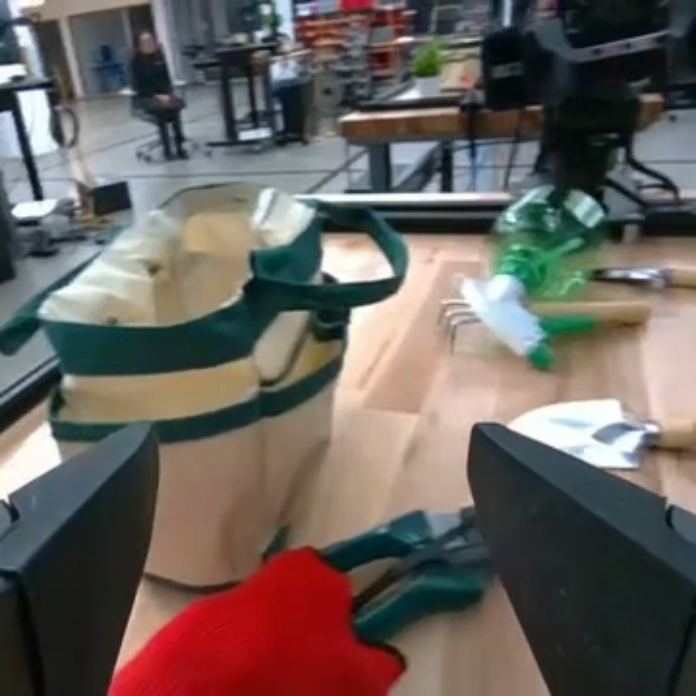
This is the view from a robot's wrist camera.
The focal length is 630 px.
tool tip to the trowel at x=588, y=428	31.1 cm.
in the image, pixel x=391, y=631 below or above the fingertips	Below.
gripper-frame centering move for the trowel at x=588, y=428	Right 17.9 cm, down 10.9 cm.
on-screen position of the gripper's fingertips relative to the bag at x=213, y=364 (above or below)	Below.
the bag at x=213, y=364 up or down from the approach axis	Down.
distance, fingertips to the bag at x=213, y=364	13.4 cm.
